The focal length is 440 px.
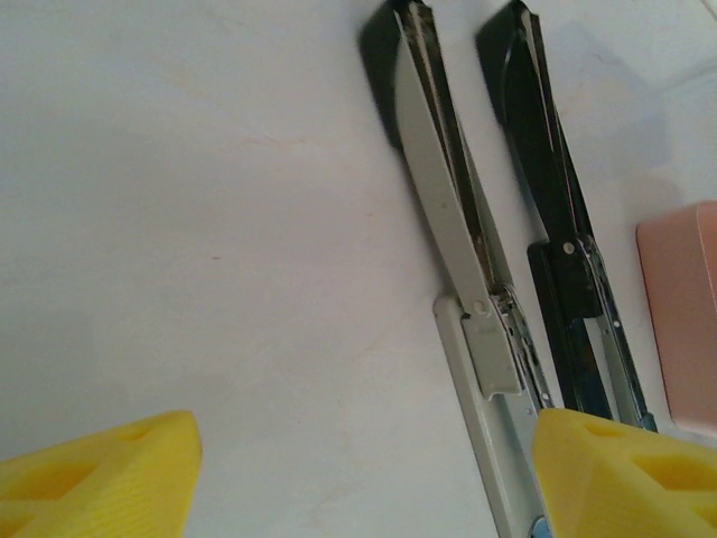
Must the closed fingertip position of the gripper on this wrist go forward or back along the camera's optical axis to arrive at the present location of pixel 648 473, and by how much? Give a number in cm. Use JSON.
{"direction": "back", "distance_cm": 2.6}

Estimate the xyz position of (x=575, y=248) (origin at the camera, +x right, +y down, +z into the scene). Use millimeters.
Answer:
(119, -11, 241)

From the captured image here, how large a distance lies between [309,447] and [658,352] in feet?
1.019

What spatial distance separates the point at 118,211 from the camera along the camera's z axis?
13.5 cm

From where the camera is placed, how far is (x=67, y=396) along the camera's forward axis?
120 mm

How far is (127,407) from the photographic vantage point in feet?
0.421

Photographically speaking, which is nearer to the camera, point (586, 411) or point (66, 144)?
point (66, 144)

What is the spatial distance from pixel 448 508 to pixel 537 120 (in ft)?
0.669

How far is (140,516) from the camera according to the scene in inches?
2.82

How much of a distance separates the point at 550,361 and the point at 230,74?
0.735 feet

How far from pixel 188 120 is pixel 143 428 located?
0.109m

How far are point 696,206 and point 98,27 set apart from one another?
377 mm

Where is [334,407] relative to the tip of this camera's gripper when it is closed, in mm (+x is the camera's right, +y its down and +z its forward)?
(-11, 18, 75)

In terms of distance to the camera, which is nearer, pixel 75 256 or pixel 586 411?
pixel 75 256

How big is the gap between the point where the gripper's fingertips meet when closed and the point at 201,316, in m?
0.076

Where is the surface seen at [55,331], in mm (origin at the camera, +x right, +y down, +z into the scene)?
(-84, 17, 121)

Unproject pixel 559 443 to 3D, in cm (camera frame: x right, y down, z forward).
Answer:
(3.8, 3.3, 8.3)

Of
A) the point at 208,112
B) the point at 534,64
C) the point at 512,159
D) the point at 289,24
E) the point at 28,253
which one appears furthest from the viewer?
the point at 512,159

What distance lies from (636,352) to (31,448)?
14.04 inches

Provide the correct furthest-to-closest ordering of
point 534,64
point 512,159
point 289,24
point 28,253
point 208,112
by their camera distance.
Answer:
1. point 512,159
2. point 534,64
3. point 289,24
4. point 208,112
5. point 28,253

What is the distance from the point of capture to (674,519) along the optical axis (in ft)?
0.178

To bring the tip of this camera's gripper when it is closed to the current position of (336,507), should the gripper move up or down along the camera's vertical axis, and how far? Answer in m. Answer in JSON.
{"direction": "down", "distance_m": 0.054}

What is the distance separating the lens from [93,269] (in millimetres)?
129

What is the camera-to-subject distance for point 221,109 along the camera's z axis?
0.160 meters

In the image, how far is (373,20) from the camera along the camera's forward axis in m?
0.195

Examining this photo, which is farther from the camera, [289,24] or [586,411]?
[586,411]

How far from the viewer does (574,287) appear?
0.808ft
